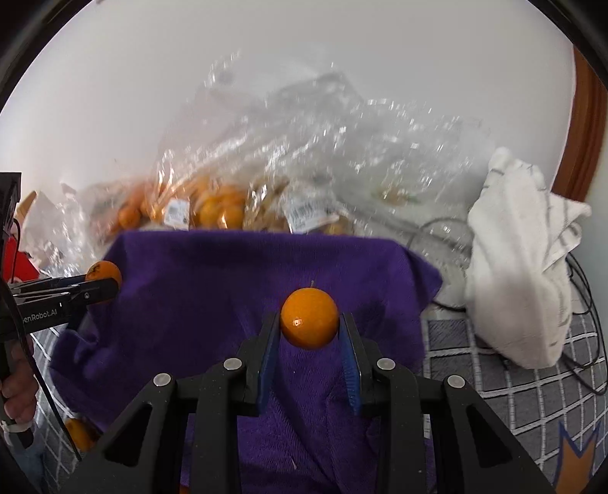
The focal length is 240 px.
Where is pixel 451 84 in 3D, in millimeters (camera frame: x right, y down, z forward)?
(193, -221, 212)

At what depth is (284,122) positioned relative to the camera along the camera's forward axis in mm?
268

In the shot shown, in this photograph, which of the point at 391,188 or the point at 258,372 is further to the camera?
the point at 391,188

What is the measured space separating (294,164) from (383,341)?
0.688 feet

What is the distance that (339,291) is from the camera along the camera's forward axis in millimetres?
196

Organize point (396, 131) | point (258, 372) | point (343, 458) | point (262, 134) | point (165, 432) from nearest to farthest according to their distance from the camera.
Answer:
1. point (165, 432)
2. point (258, 372)
3. point (343, 458)
4. point (396, 131)
5. point (262, 134)

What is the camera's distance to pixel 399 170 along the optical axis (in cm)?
25.1

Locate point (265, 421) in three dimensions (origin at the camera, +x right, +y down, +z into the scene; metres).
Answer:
(-0.027, 0.117, 0.126)

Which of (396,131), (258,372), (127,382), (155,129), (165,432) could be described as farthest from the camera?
(155,129)

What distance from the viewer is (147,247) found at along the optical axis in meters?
0.24

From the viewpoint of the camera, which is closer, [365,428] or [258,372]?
[258,372]

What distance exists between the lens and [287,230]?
9.35 inches

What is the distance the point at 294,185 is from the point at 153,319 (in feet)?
0.67

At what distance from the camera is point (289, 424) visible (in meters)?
0.12

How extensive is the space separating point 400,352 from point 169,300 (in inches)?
8.33

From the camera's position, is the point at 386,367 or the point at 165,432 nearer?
the point at 165,432

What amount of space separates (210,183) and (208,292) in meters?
0.16

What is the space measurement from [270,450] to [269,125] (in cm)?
33.2

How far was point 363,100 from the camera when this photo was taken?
254 mm

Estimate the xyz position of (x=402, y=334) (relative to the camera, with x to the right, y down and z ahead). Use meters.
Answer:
(0.066, 0.058, 0.140)

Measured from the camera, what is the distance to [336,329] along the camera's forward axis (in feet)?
0.37

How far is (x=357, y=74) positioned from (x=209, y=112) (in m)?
0.20

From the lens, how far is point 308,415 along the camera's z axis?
0.13 metres
